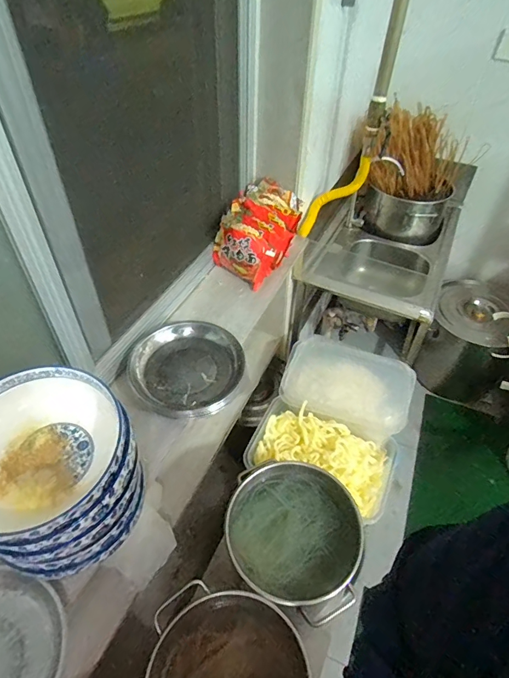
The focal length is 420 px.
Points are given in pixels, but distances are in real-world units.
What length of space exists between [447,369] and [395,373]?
630mm

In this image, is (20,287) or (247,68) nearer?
(20,287)

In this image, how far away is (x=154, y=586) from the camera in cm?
122.3

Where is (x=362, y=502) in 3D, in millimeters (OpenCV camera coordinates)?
(256, 385, 1012)

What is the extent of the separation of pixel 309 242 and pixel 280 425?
1.650 feet

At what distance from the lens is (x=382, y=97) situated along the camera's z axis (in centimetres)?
96.8

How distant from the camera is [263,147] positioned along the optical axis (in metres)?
1.000

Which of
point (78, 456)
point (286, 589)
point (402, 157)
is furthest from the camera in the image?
point (402, 157)

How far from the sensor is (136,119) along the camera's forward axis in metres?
1.101

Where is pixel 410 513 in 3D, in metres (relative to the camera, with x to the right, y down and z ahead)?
(0.555, 0.618, 1.517)

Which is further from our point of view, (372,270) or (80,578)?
(372,270)

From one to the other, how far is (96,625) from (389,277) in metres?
1.233

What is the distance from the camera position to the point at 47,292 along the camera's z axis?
0.605 m

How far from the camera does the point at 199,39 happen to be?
0.892 metres

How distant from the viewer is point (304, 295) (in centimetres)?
136.2

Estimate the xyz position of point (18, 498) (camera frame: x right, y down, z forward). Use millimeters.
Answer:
(-275, 186, 517)

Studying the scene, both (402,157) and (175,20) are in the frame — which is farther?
(402,157)

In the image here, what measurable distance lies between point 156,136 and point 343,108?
1.719 feet

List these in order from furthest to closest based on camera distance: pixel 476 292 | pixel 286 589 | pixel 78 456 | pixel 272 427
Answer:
pixel 476 292
pixel 272 427
pixel 286 589
pixel 78 456

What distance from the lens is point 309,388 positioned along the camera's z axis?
3.898 feet

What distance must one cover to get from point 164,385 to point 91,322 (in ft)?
0.553

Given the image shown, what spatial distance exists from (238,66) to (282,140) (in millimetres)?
184

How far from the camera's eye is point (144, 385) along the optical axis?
29.80 inches
